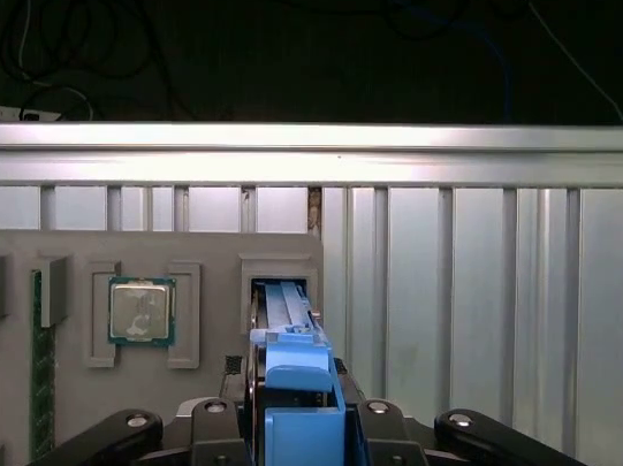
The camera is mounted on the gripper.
Does the width of the processor chip at (142, 303) exceed 80 millimeters? Return JSON.
Answer:
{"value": false}
